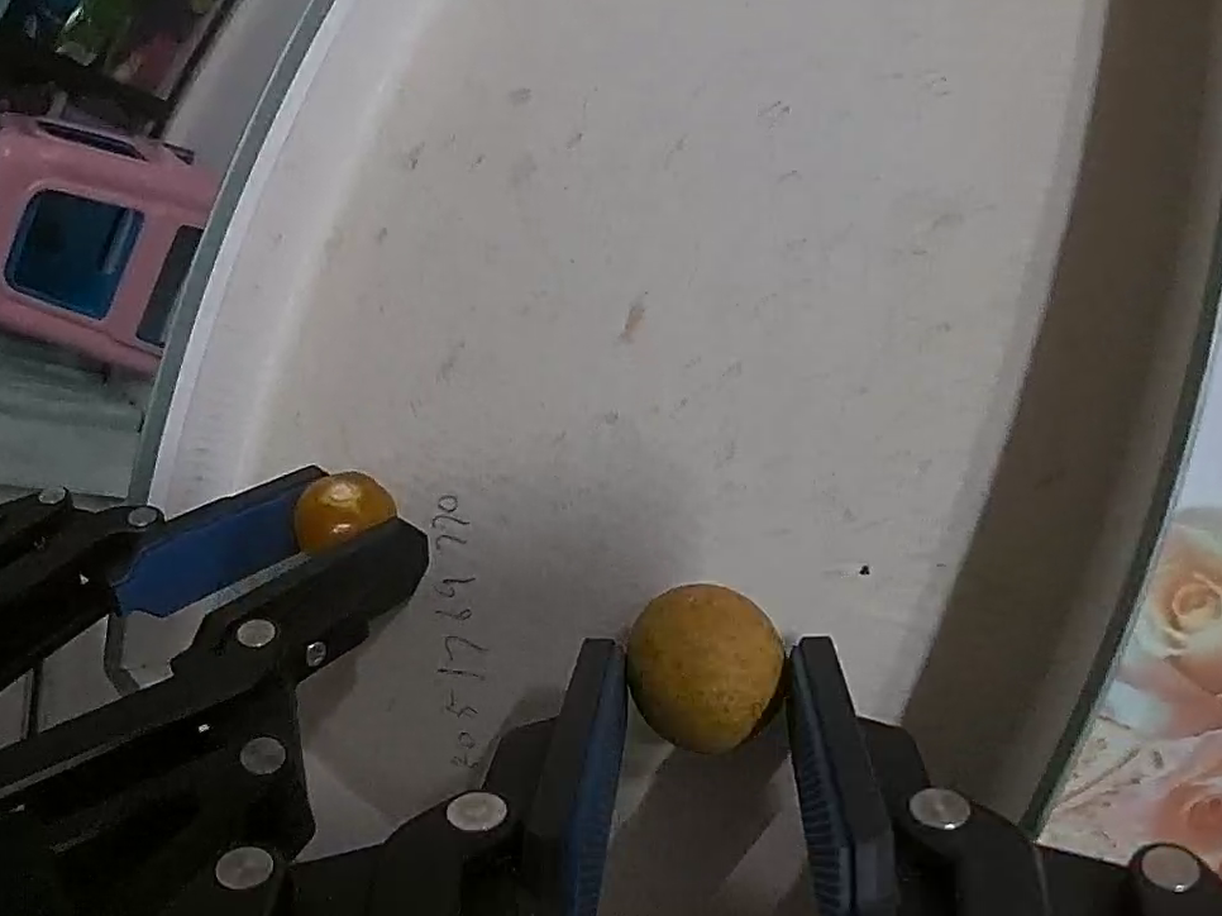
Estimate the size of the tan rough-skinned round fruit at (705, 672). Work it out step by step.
Real size ≈ 2.7 cm
Endpoints: (705, 583), (705, 755)
Apparent size = 755 − 583 = 172 px
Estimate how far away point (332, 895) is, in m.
0.07
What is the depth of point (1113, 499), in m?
0.11
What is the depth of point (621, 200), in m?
0.15
